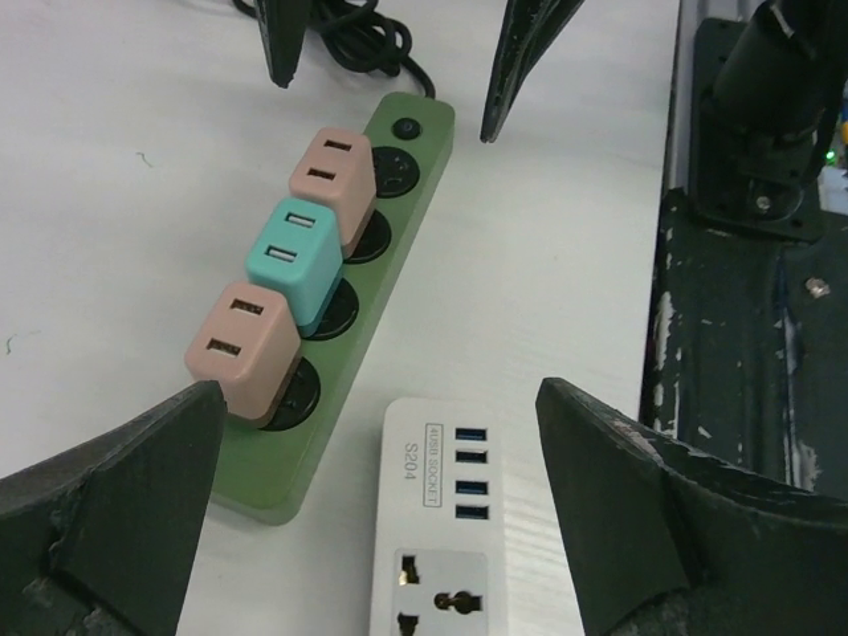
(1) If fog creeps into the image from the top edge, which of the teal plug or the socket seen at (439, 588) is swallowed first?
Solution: the teal plug
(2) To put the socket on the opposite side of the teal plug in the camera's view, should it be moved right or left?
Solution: left
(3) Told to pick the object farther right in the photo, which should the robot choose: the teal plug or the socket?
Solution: the socket
